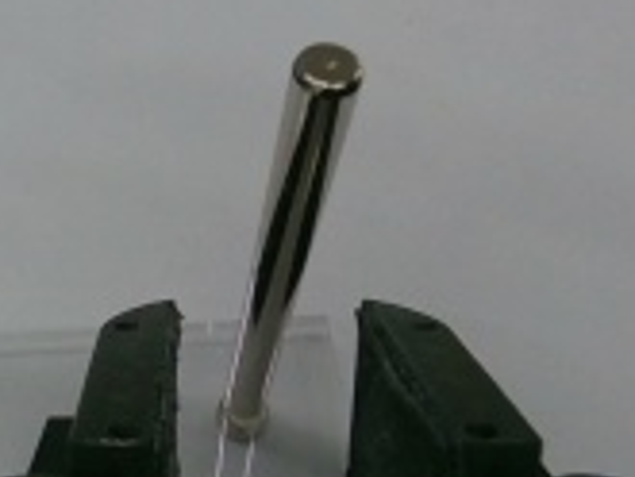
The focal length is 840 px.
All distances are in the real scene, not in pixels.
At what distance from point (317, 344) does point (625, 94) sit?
0.099 m

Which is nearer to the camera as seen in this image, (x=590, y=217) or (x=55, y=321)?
(x=55, y=321)

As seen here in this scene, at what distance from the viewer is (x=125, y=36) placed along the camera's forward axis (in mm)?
174

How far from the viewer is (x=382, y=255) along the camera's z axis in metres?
0.151

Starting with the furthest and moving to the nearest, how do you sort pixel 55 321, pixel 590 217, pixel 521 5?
1. pixel 521 5
2. pixel 590 217
3. pixel 55 321

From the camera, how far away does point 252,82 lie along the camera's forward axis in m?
0.172

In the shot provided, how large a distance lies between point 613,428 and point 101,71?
11.4cm

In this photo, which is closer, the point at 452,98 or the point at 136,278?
the point at 136,278

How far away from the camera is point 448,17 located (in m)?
0.193

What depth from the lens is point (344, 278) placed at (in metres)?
0.146

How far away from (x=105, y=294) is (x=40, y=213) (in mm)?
21

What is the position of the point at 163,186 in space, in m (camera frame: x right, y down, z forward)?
(-0.028, -0.009, 0.152)

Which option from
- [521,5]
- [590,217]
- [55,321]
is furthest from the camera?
[521,5]

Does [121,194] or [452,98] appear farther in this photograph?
[452,98]

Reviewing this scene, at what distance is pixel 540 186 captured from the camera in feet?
0.548

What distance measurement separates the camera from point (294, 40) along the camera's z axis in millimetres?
181

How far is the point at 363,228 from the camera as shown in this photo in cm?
15.3

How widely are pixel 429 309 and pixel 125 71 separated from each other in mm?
77

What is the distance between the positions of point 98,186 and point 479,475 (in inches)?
3.92

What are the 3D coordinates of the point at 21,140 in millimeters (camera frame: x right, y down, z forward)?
(-55, -18, 153)

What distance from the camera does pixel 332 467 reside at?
104 mm

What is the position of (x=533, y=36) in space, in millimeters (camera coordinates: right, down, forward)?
(45, -43, 193)

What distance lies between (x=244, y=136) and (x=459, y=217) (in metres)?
0.043
